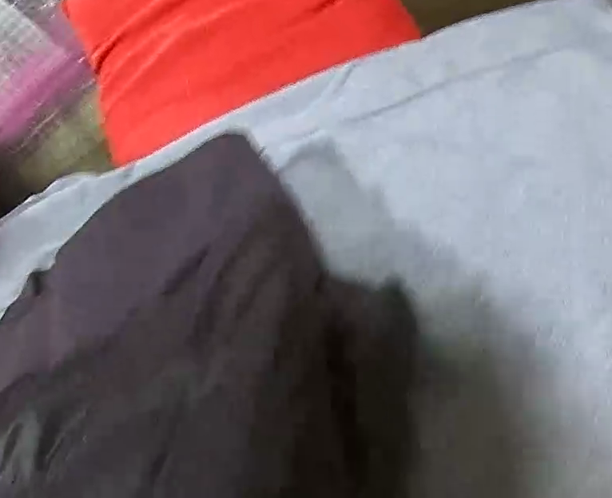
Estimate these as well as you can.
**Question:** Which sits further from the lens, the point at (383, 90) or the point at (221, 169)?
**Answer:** The point at (383, 90)

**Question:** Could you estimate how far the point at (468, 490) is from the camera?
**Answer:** Approx. 14 cm

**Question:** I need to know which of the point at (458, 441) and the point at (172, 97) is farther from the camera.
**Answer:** The point at (172, 97)

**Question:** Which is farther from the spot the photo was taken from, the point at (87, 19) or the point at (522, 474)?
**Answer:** The point at (87, 19)

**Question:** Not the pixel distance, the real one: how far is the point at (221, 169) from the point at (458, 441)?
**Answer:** Approx. 19 cm

